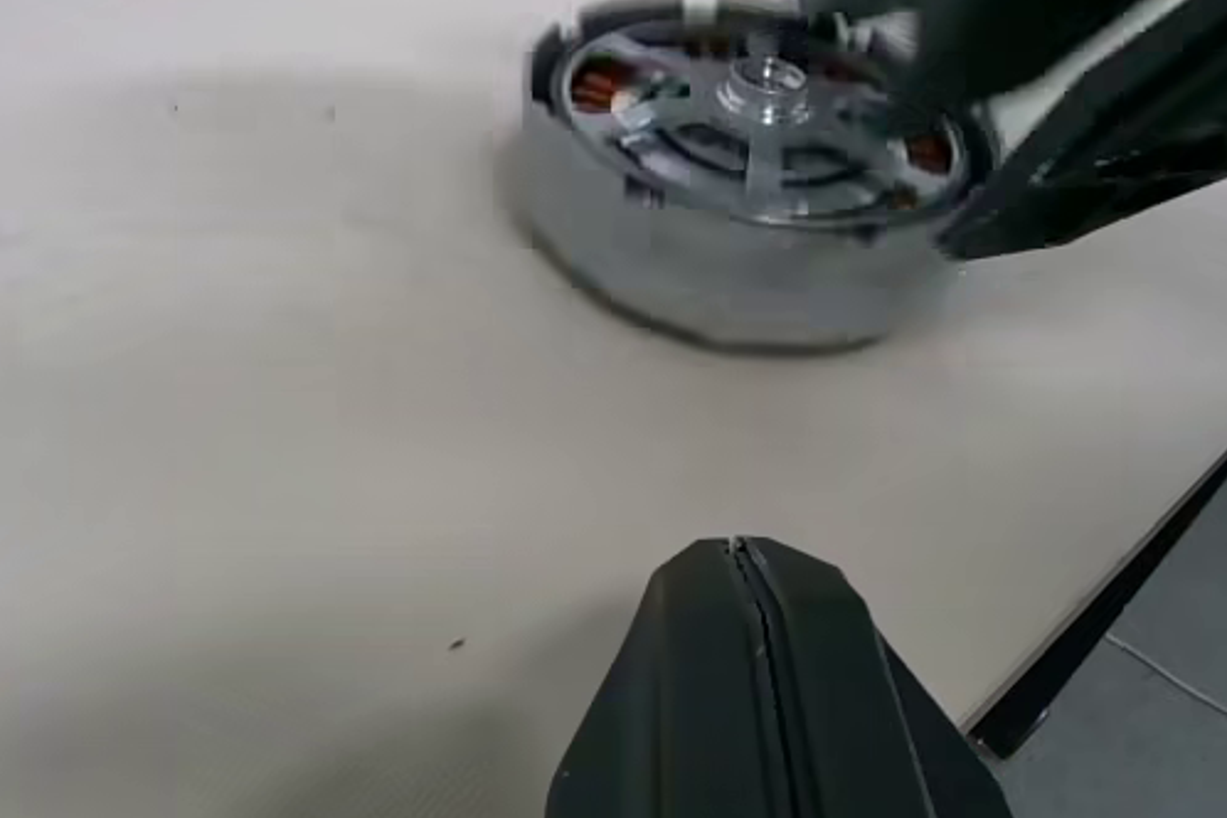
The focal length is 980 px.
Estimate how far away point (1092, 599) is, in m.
0.155
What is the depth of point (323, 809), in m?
0.107
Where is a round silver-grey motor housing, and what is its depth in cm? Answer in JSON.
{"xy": [708, 176], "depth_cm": 17.6}
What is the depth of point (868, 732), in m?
0.063
